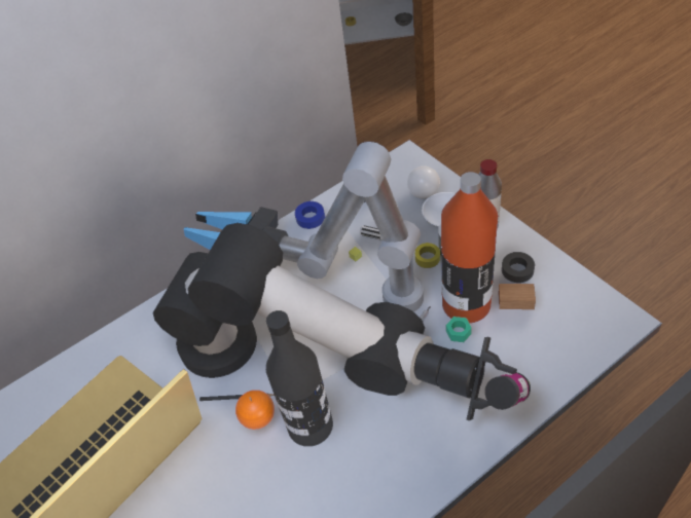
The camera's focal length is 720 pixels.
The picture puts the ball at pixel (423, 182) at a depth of 1437 millimetres.
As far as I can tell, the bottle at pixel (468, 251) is 1129 millimetres from the camera.
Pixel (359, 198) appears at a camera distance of 1132 millimetres.
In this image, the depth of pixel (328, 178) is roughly 1876 millimetres.
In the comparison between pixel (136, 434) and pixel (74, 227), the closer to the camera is pixel (136, 434).
